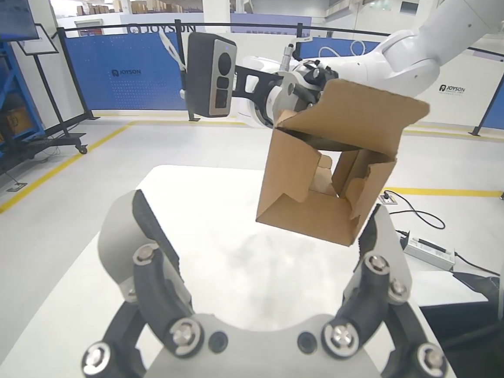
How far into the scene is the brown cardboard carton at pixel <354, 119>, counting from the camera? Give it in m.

0.097 m

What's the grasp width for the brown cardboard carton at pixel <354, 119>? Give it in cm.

7.8 cm

